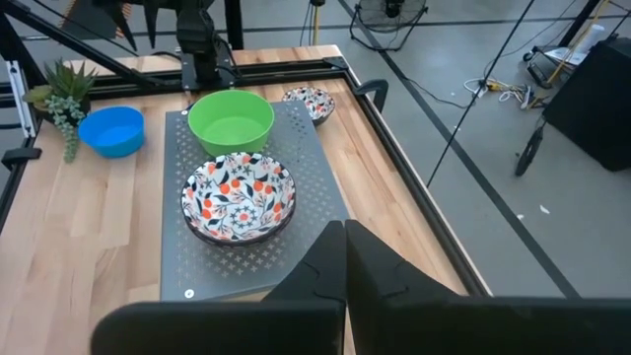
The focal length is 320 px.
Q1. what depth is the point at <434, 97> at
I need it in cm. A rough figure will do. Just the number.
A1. 239

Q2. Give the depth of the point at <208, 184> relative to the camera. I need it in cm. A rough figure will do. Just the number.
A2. 37

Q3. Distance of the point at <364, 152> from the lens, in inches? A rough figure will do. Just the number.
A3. 28

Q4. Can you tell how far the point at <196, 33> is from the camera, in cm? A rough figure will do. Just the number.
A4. 68

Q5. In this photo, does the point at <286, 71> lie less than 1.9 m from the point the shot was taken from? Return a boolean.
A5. true

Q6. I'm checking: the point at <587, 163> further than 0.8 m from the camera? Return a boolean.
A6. true

